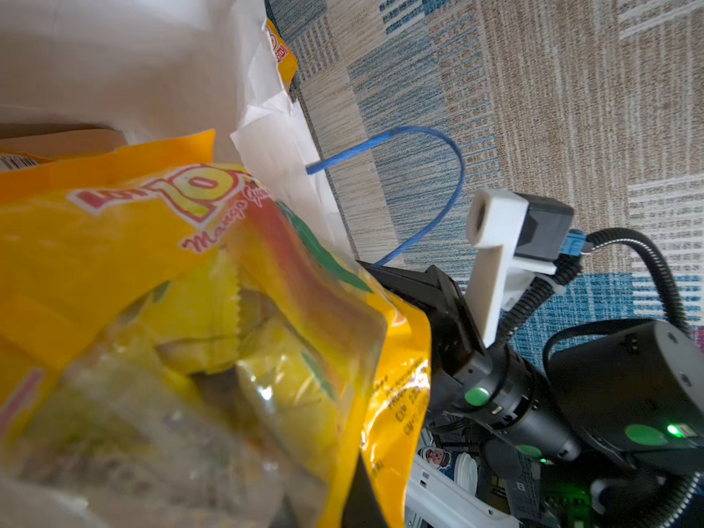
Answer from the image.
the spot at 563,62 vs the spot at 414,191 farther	the spot at 414,191
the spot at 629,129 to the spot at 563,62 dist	11cm
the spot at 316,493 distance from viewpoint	6cm
